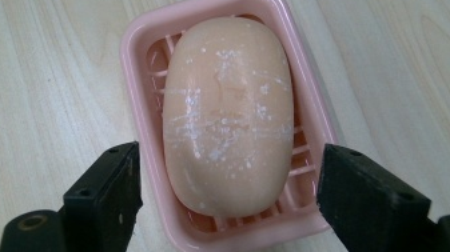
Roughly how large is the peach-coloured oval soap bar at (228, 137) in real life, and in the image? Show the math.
True size ≈ 8.9 cm
Edges: (228, 18), (228, 216)
Size in pixels = 216 − 18 = 198 px
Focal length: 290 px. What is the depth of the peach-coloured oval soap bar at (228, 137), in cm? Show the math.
Depth = focal length × true size / size in pixels = 290 × 8.9 / 198 = 13.0 cm
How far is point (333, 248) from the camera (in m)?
0.15
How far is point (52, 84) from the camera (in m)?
0.18
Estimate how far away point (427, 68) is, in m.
0.16
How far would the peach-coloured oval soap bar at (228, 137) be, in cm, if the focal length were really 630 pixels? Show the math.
Depth = focal length × true size / size in pixels = 630 × 8.9 / 198 = 28.3 cm
